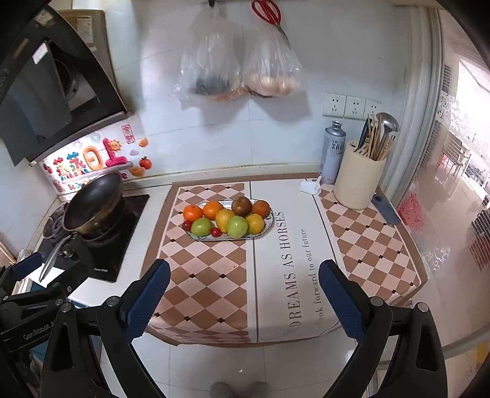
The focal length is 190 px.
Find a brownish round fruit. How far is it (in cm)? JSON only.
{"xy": [241, 206], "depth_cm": 56.2}
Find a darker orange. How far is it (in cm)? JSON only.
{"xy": [261, 209], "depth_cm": 55.1}
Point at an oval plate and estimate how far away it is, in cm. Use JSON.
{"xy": [267, 228], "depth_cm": 54.0}
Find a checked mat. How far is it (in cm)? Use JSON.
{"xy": [214, 263], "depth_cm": 49.9}
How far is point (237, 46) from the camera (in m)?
0.400
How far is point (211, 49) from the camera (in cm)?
34.9
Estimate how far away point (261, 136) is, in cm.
65.6
